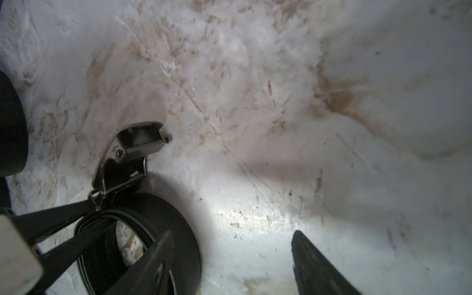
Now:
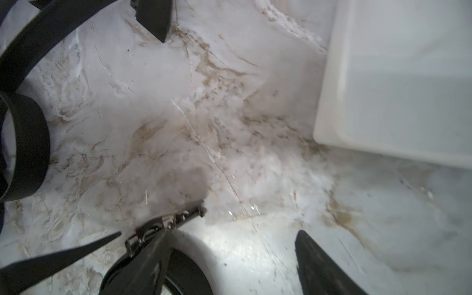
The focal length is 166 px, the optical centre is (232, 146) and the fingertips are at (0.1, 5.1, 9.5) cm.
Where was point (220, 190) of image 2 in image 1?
[182, 110]
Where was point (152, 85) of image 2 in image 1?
[92, 5]
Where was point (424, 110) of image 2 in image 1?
out of view
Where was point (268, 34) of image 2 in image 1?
out of view
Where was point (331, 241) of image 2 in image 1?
[326, 138]
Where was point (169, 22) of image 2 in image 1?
out of view
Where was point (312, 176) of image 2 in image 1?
[290, 52]
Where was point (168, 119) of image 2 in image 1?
[115, 41]
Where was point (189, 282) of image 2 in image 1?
[163, 225]
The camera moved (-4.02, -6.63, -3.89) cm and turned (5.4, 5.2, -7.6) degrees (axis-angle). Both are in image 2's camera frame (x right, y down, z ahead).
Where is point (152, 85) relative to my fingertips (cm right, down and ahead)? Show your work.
Same point in image 1: (92, 5)
Lens distortion: small
Without the rotation = (92, 5) rotated by (-5.4, -5.2, 7.6) degrees = (97, 3)
Parallax in y = 3 - 85 = -82 px
Pixels from centre = 3 - 146 = -143 px
Depth = (focal length * move down - pixels from centre * move ahead) / parallax = (166 * (-6.63) - (-143) * (-3.89)) / (-82) = (-1100.58 - 556.27) / (-82) = -1656.85 / (-82) = 20.2 cm
Right of the camera ≈ -9.7 cm
Down from the camera ≈ -7.0 cm
From the fingertips = (right, down, depth) - fingertips = (-9.7, -7.0, 20.2) - (0.1, 5.1, 9.5) = (-9.8, -12.1, 10.7) cm
Between the fingers? no
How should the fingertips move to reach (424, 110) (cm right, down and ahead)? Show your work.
Same point in image 1: out of view, so can't triangulate
Depth by eye ≈ 12.6 cm
Right of the camera ≈ 14.7 cm
Down from the camera ≈ -2.6 cm
From the fingertips = (right, down, depth) - fingertips = (14.7, -2.6, 12.6) - (0.1, 5.1, 9.5) = (14.6, -7.7, 3.1) cm
Between the fingers? no
